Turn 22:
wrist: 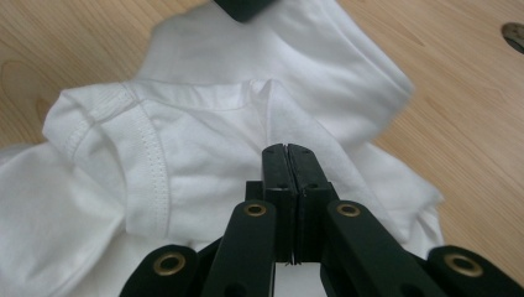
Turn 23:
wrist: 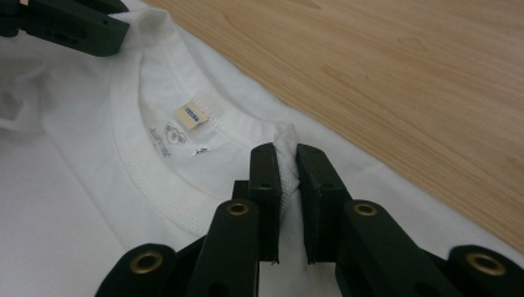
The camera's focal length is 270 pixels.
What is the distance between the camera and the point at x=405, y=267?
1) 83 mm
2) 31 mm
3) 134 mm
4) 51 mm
4
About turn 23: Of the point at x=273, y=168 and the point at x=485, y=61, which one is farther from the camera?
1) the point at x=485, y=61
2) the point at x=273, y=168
1
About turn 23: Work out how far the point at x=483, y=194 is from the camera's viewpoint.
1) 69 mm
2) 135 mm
2
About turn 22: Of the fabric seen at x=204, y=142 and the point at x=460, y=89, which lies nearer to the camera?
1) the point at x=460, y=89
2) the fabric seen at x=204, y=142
2
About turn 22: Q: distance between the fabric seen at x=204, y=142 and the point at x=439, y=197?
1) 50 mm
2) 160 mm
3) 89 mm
2
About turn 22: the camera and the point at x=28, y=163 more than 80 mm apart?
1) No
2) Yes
2
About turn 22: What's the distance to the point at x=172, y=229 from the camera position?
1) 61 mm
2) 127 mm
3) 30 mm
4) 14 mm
2
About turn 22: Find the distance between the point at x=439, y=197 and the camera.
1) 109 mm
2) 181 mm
2
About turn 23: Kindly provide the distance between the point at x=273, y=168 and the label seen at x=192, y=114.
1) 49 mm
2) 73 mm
2
